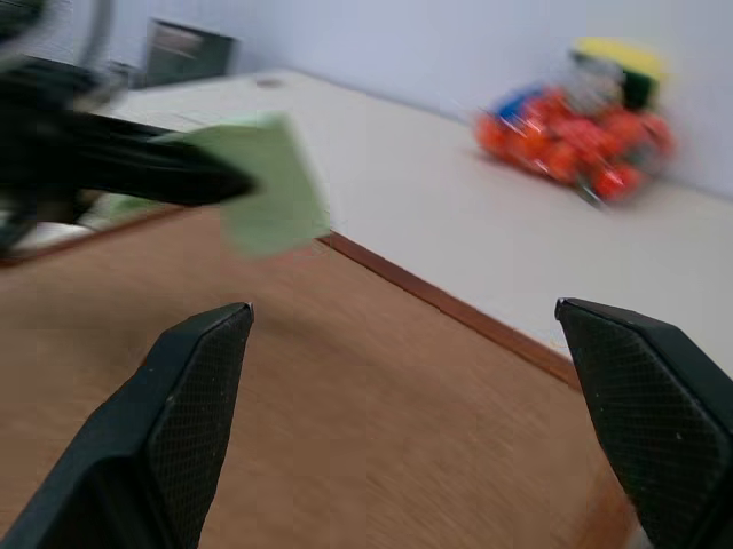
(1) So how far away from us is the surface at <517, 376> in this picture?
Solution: about 25.4 cm
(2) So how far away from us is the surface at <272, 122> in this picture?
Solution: about 19.9 cm
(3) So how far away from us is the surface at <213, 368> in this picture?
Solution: about 7.7 cm
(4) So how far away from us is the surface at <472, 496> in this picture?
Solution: about 19.6 cm
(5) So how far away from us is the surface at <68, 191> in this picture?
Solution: about 19.5 cm
